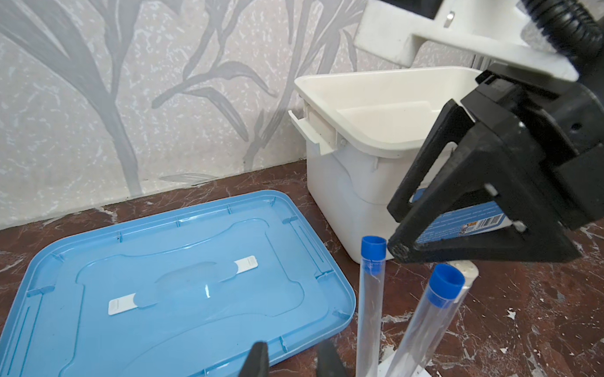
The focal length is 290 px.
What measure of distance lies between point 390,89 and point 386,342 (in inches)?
14.27

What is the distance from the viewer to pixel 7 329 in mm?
275

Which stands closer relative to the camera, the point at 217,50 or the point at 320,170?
the point at 320,170

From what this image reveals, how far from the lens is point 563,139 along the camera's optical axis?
0.353 feet

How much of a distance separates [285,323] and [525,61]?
0.922 ft

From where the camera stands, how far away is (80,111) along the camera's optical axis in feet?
1.374

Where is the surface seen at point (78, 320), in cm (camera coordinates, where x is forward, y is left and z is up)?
(29.6, 23.1, -12.8)

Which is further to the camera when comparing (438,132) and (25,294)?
(25,294)

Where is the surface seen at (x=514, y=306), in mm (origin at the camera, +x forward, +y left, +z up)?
(345, -245, -128)

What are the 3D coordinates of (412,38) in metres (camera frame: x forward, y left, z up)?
(0.134, -0.050, 0.063)

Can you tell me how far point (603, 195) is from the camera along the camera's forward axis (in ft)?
0.363

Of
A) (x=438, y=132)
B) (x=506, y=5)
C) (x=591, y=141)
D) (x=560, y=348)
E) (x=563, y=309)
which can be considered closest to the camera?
(x=591, y=141)

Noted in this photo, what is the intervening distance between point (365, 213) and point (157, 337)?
245mm

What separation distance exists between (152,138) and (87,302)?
0.260m

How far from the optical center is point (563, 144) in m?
0.113

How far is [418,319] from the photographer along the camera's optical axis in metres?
0.174

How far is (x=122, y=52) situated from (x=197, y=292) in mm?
332

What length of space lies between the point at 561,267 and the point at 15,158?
2.509 ft

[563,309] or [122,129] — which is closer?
[563,309]

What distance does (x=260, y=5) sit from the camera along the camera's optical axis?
47.0 cm

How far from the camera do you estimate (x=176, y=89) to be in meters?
0.468

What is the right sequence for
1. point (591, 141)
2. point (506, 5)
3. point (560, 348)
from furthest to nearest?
point (560, 348) > point (506, 5) > point (591, 141)

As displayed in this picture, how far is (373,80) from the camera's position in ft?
1.557
